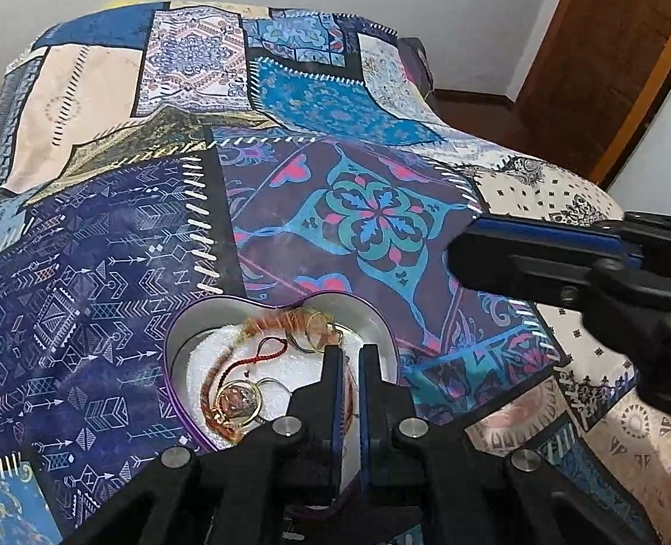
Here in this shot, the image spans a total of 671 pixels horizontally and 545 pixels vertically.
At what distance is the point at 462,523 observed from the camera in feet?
0.16

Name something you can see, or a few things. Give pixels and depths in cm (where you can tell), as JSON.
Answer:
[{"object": "patchwork bed cover", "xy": [79, 299], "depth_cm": 15.5}, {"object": "wooden door", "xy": [630, 22]}, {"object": "heart-shaped tin", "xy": [179, 339], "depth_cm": 13.8}, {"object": "round pendant", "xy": [237, 400], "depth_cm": 13.5}]

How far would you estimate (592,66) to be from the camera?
50.34 inches

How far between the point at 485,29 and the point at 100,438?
6.943 ft

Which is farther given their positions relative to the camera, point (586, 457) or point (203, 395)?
point (586, 457)

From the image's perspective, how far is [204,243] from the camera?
0.648 feet

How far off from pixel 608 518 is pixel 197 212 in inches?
8.90

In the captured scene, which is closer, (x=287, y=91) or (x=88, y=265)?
(x=88, y=265)

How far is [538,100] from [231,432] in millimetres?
2257

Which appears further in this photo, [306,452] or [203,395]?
[203,395]

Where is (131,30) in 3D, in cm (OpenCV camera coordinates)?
(-35.3, -40.3, 43.2)

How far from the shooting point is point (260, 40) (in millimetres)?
514

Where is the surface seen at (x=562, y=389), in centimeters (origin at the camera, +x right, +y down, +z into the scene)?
(15.3, 8.1, 20.1)

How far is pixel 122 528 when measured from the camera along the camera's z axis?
46 millimetres

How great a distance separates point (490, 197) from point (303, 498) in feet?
0.92

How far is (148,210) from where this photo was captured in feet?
0.63

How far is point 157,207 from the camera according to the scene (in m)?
0.19

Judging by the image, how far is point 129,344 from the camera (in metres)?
0.16
